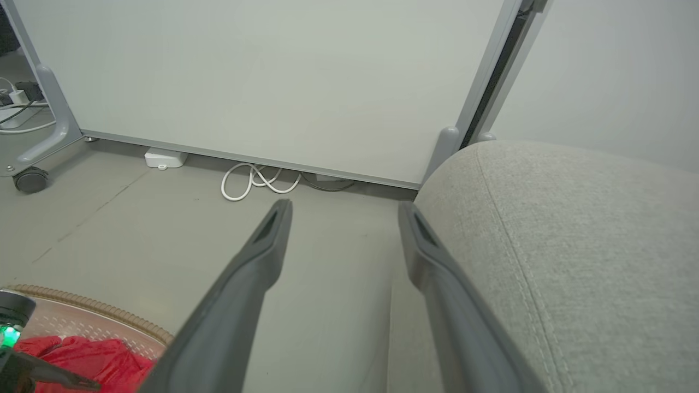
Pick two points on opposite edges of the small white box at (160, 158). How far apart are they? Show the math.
True span ≈ 10.1 cm
Endpoints: (144, 156), (183, 163)
Apparent span = √((183 − 144)² + (163 − 156)²) = 40 px
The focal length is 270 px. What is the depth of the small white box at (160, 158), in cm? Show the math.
Depth = focal length × true span ÷ apparent span = 270 × 10.1 ÷ 40 = 68.2 cm
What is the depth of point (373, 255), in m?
0.59
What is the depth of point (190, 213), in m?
0.61
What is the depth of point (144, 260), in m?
0.51
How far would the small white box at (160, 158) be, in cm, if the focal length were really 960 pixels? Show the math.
Depth = focal length × true span ÷ apparent span = 960 × 10.1 ÷ 40 = 242.4 cm
